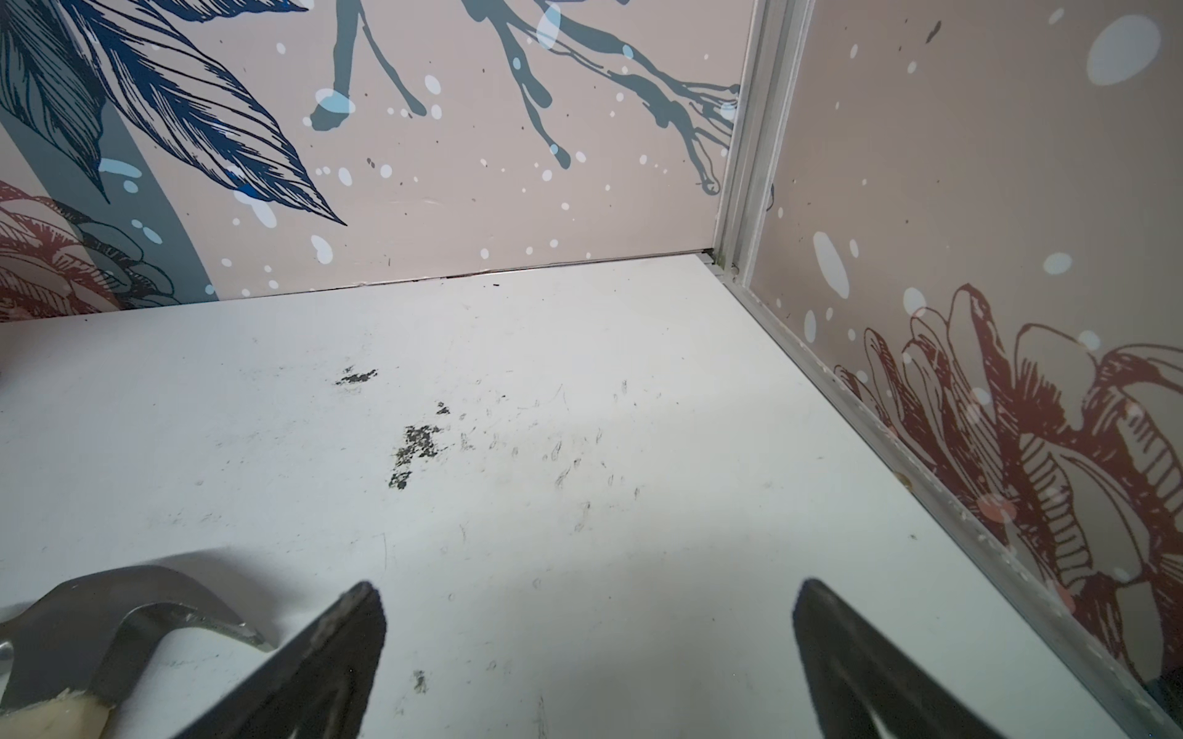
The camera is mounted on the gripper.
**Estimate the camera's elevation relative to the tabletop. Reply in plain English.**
The camera is 203 mm above the tabletop.

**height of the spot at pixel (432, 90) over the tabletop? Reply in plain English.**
The spot at pixel (432, 90) is 151 mm above the tabletop.

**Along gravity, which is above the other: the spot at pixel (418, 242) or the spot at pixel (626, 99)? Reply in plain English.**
Of the spot at pixel (418, 242) and the spot at pixel (626, 99), the spot at pixel (626, 99) is higher.

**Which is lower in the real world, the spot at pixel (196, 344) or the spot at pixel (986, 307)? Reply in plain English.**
Of the spot at pixel (196, 344) and the spot at pixel (986, 307), the spot at pixel (196, 344) is lower.

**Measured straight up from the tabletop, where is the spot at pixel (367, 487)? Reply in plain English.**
Measured up from the tabletop, the spot at pixel (367, 487) is at 0 mm.

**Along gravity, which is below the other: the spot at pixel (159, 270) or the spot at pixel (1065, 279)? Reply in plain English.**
The one that's lower is the spot at pixel (159, 270).

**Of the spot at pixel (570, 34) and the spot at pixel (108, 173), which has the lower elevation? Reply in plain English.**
Of the spot at pixel (570, 34) and the spot at pixel (108, 173), the spot at pixel (108, 173) is lower.

